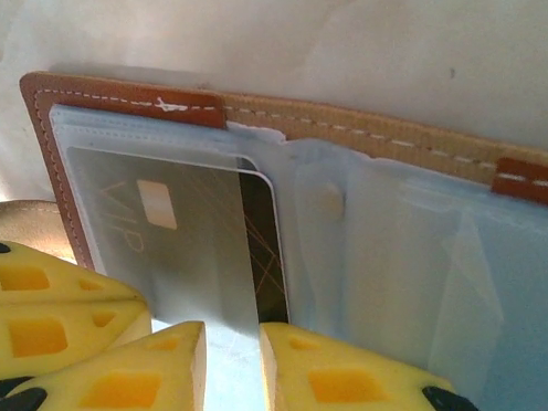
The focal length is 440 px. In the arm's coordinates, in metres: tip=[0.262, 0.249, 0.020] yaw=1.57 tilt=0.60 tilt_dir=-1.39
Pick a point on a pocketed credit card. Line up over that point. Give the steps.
Pocketed credit card: pixel (187, 232)
Spot straight below the gripper: (252, 321)
Error right in the image: about -0.017 m
Error up in the image: about 0.019 m
Image right, in the arm's axes = (cos(yaw), sin(yaw)) = (cos(1.57), sin(1.57)) = (0.001, 1.000)
Image up, in the arm's axes = (-sin(yaw), cos(yaw)) = (-1.000, 0.001)
Move = error right * image right + error up * image up = -0.017 * (0.001, 1.000) + 0.019 * (-1.000, 0.001) = (-0.019, -0.017) m
New position = tip + move = (0.262, 0.249) + (-0.019, -0.017) = (0.243, 0.232) m
Length of the move = sqrt((-0.019)^2 + (-0.017)^2) = 0.025 m
Lined up to begin with (within 0.02 m)? 0.025 >= 0.02, so no
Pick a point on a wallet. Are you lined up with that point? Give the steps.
Wallet: pixel (421, 244)
Spot straight below the gripper: (252, 321)
Error right in the image: about 0.029 m
Error up in the image: about 0.036 m
Image right, in the arm's axes = (cos(yaw), sin(yaw)) = (cos(1.57), sin(1.57)) = (0.001, 1.000)
Image up, in the arm's axes = (-sin(yaw), cos(yaw)) = (-1.000, 0.001)
Move = error right * image right + error up * image up = 0.029 * (0.001, 1.000) + 0.036 * (-1.000, 0.001) = (-0.036, 0.029) m
New position = tip + move = (0.262, 0.249) + (-0.036, 0.029) = (0.226, 0.278) m
Length of the move = sqrt((-0.036)^2 + 0.029^2) = 0.046 m
Lined up (within 0.02 m)? 0.046 >= 0.02, so no
